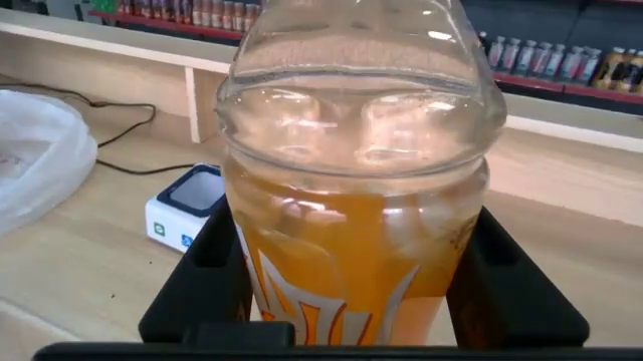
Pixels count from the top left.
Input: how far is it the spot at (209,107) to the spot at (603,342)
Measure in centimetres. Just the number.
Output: 70.7
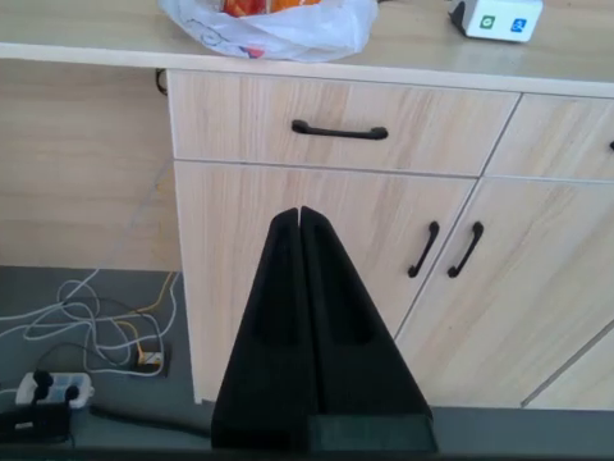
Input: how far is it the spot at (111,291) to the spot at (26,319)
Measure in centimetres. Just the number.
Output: 25.4
